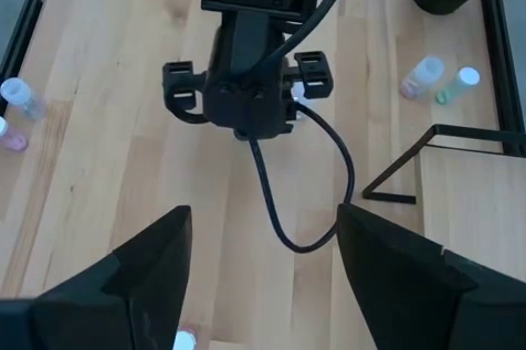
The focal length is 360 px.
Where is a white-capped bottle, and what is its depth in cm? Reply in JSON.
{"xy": [17, 92], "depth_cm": 45.2}
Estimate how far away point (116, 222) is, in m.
0.46
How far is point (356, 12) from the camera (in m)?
0.58
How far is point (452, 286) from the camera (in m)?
0.06
